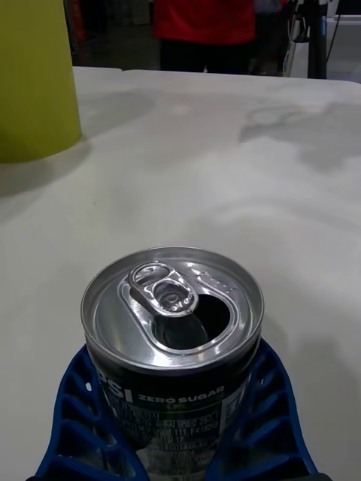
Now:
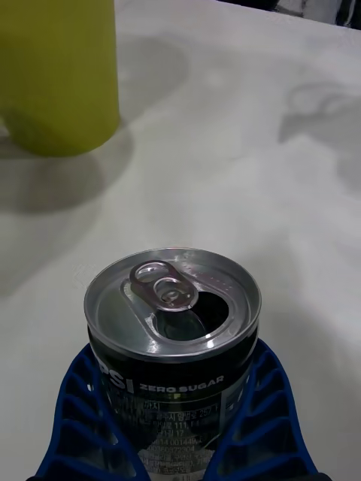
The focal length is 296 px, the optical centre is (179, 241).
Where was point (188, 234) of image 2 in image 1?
[133, 210]
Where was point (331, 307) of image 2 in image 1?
[304, 265]
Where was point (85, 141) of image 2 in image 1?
[39, 145]
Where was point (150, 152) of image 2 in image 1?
[106, 155]
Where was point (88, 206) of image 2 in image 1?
[29, 194]
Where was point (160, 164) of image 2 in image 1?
[114, 162]
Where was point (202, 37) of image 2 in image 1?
[170, 89]
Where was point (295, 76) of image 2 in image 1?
[255, 104]
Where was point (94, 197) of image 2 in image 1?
[38, 187]
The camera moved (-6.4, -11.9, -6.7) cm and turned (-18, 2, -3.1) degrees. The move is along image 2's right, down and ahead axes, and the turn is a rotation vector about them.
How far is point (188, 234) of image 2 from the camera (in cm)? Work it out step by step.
Same point in image 1: (133, 210)
Lens distortion: small
Without the rotation = (133, 210) rotated by (18, -2, 3.1) degrees = (122, 106)
Disparity in y = 106 - 234 = -128 px
Pixels from centre = 106 - 241 = -135 px
Depth = (focal length * move down - pixels from centre * move ahead) / disparity = (296 * (-11.9) - (-135) * (-6.7)) / (-128) = (-3522.4 - 904.5) / (-128) = -4426.9 / (-128) = 34.6 cm
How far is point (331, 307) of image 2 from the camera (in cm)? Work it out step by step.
Same point in image 1: (304, 265)
Lens distortion: small
Without the rotation = (304, 265) rotated by (18, -2, 3.1) degrees = (295, 178)
Disparity in y = 178 - 307 = -129 px
Pixels from centre = 178 - 241 = -63 px
Depth = (focal length * move down - pixels from centre * move ahead) / disparity = (296 * (-11.9) - (-63) * (-6.7)) / (-129) = (-3522.4 - 422.1) / (-129) = -3944.5 / (-129) = 30.6 cm
